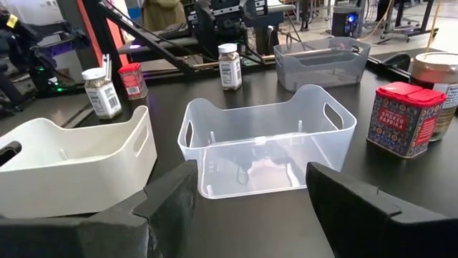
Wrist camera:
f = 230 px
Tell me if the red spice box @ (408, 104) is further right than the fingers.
Yep
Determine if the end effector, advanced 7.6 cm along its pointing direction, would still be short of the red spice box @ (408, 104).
Yep
